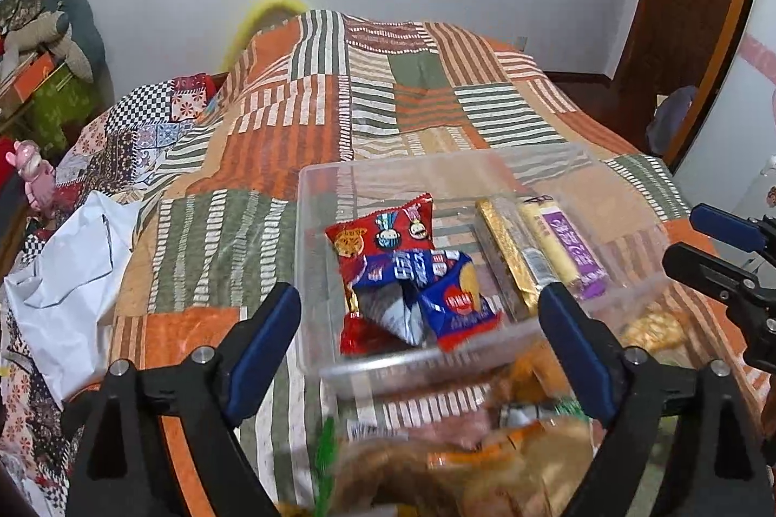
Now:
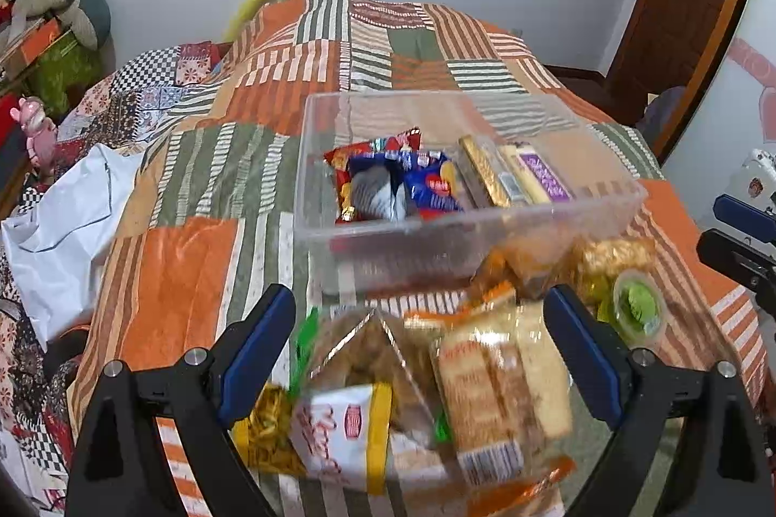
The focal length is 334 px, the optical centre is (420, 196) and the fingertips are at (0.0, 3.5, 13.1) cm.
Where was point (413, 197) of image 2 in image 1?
[430, 322]
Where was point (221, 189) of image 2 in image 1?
[217, 274]
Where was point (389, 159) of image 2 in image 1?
[402, 278]
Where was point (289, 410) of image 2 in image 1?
out of view
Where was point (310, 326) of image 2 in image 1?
[328, 444]
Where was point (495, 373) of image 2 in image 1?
[520, 513]
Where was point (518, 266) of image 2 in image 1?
[546, 380]
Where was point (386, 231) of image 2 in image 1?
[402, 361]
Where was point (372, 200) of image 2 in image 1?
[384, 314]
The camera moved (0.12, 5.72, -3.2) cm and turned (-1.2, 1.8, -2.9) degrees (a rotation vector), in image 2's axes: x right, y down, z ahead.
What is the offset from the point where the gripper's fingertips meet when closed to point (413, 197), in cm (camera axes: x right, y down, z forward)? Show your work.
In image 1: (430, 322)
Lens distortion: small
With the camera's turn undone = (430, 322) rotated by (1.2, -1.8, 2.9) degrees = (413, 314)
Parallax in y = 314 - 197 = 117 px
Pixels from centre = 314 - 196 = 118 px
Depth = (focal length * move down - pixels from centre * move ahead) / parallax = (334 * 5.72 - 118 * (-3.2)) / 117 = (1910.48 - (-377.6)) / 117 = 2288.08 / 117 = 19.6 cm
Right of the camera = (x - centre x) * depth / focal length = (413 - 420) * 19.6 / 334 = -0.4 cm
Down from the camera = (y - centre y) * depth / focal length = (197 - 196) * 19.6 / 334 = 0.1 cm
From the fingertips = (right, down, depth) - fingertips = (-0.4, 0.1, 19.6) - (0.0, 3.5, 13.1) = (-0.4, -3.4, 6.5) cm
Would closing now pinch that exact spot? no
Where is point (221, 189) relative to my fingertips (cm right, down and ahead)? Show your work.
In image 1: (217, 274)
Lens distortion: too large to triangulate
Depth ≈ 26.2 cm
Right of the camera ≈ -18.0 cm
Down from the camera ≈ -0.7 cm
From the fingertips = (right, down, depth) - fingertips = (-18.0, -0.7, 26.2) - (0.0, 3.5, 13.1) = (-18.0, -4.2, 13.1) cm
Would closing now pinch that exact spot? no
